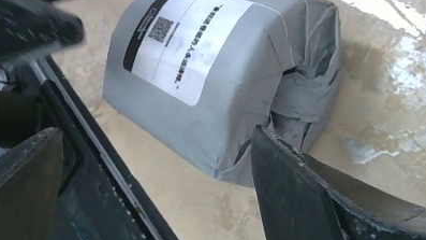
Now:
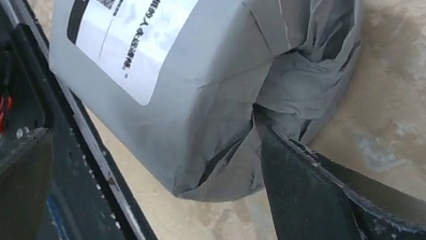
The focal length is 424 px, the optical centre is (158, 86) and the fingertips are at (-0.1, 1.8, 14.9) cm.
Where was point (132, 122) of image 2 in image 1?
[180, 123]
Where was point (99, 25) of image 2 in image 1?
[153, 54]
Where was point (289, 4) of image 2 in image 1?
[292, 33]
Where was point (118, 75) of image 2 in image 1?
[171, 88]
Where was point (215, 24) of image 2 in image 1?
[244, 46]
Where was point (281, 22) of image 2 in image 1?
[288, 45]
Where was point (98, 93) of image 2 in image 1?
[148, 108]
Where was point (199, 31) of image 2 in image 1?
[233, 50]
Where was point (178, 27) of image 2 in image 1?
[218, 48]
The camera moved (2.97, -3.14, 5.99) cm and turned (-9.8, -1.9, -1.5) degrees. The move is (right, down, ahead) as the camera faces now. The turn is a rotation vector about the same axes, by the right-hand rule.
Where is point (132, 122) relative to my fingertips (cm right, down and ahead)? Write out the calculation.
Same point in image 1: (180, 123)
Lens distortion: small
Without the rotation = (180, 123) rotated by (9.8, 1.9, 1.5) degrees = (194, 51)
Parallax in y = 51 - 122 = -71 px
Pixels from centre = 51 - 86 = -35 px
Depth = (focal length × move down - pixels from centre × move ahead) / parallax = (424 × (-3.14) - (-35) × 5.99) / (-71) = (-1331.36 - (-209.65)) / (-71) = -1121.71 / (-71) = 15.8 cm
Right of the camera = (x - centre x) × depth / focal length = (132 - 158) × 15.8 / 424 = -1.0 cm
Down from the camera = (y - centre y) × depth / focal length = (122 - 86) × 15.8 / 424 = 1.3 cm
Offset = (right, down, depth) - fingertips = (-1.0, 1.3, 15.8) - (-0.1, 1.8, 14.9) = (-0.9, -0.5, 0.9) cm
Would closing now pinch that exact spot? maybe
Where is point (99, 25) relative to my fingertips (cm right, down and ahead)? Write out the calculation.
Same point in image 1: (153, 54)
Lens distortion: small
Without the rotation = (153, 54) rotated by (9.8, 1.9, 1.5) degrees = (169, -21)
Parallax in x = 169 - 99 = 70 px
Pixels from centre = 169 - 158 = 11 px
Depth = (focal length × move right - pixels from centre × move ahead) / parallax = (424 × 2.97 - 11 × 5.99) / 70 = (1259.28 - 65.89) / 70 = 1193.39 / 70 = 17.0 cm
Right of the camera = (x - centre x) × depth / focal length = (99 - 158) × 17.0 / 424 = -2.4 cm
Down from the camera = (y - centre y) × depth / focal length = (25 - 86) × 17.0 / 424 = -2.4 cm
Offset = (right, down, depth) - fingertips = (-2.4, -2.4, 17.0) - (-0.1, 1.8, 14.9) = (-2.3, -4.2, 2.1) cm
Would closing now pinch that exact spot? no
